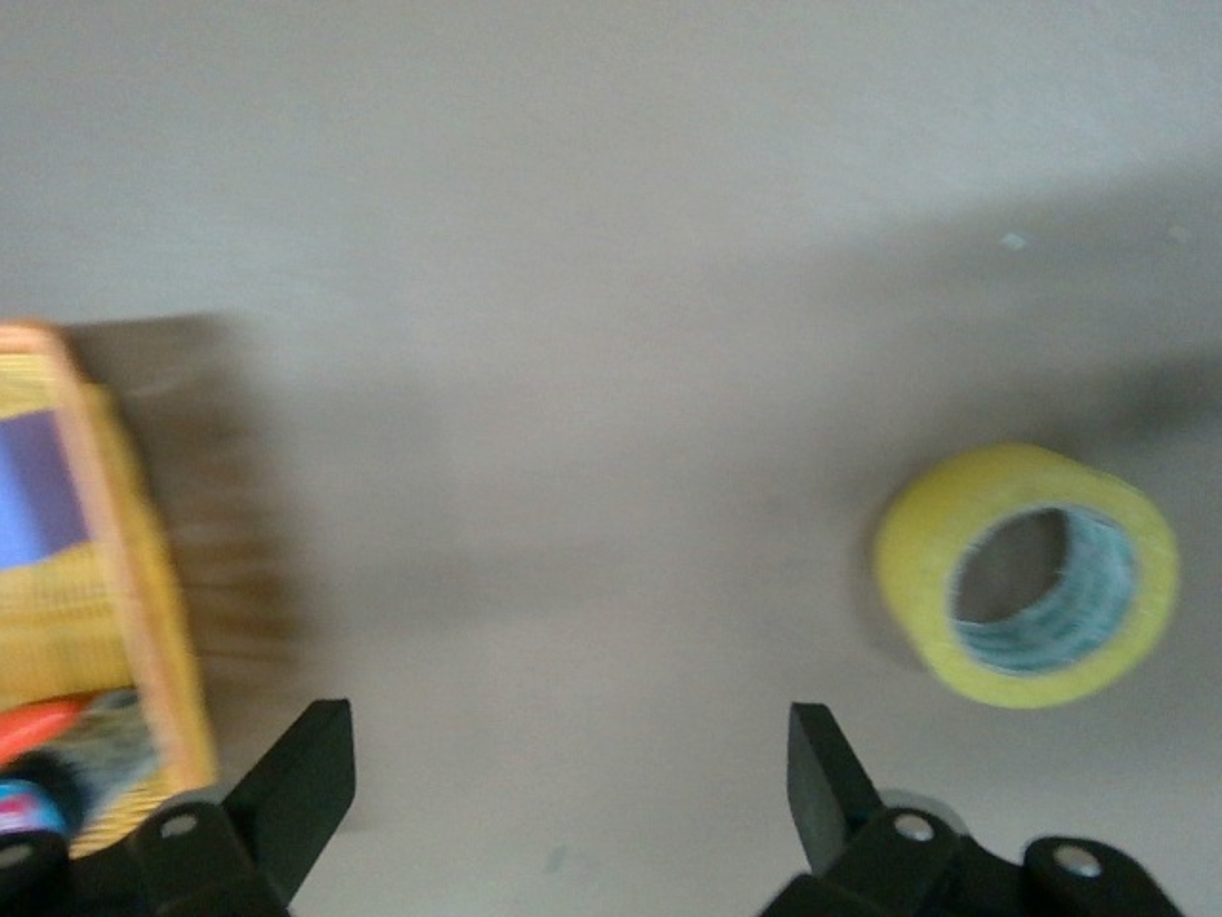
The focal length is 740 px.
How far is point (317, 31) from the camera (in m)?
0.315
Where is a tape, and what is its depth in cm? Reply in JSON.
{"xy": [1051, 654], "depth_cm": 32.8}
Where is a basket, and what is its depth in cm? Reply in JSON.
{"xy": [90, 612], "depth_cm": 37.4}
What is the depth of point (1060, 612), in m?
0.344
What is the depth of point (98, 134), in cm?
32.9
